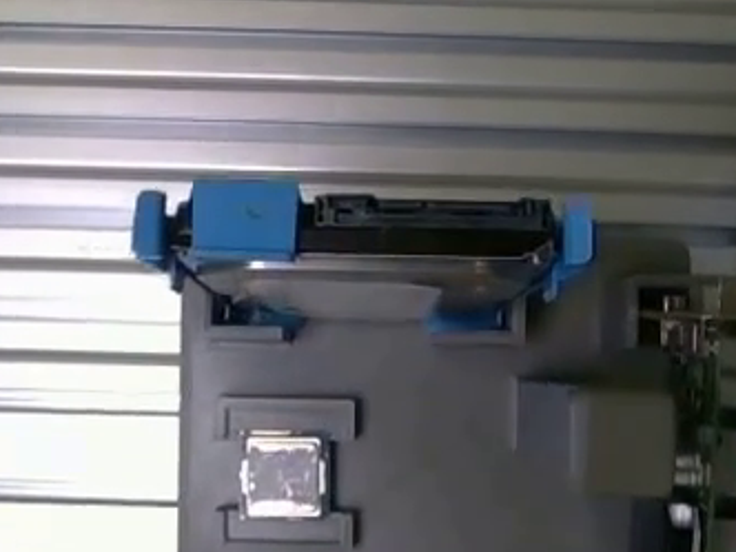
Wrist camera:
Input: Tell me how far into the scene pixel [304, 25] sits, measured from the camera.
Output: 392 mm
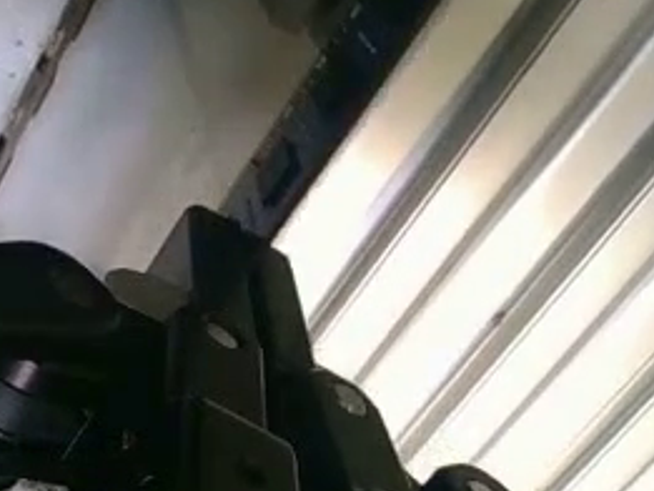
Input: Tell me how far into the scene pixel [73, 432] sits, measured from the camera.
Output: 111 mm
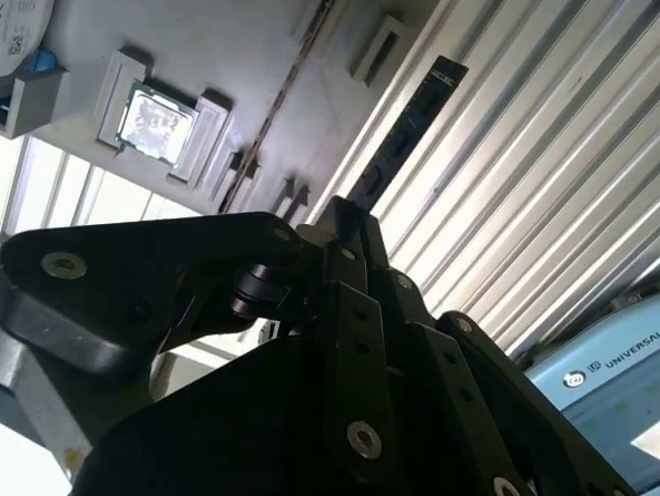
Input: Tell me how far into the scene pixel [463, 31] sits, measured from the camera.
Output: 242 mm
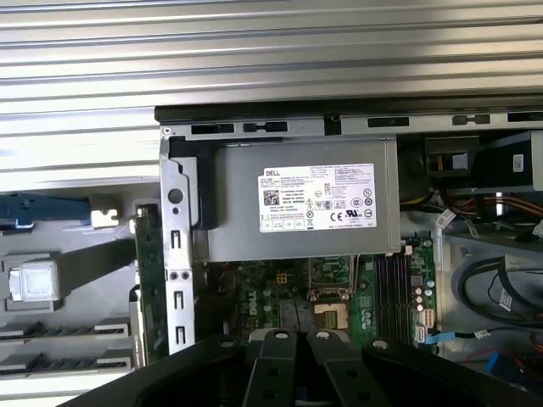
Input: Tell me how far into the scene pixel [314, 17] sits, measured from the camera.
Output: 376 mm
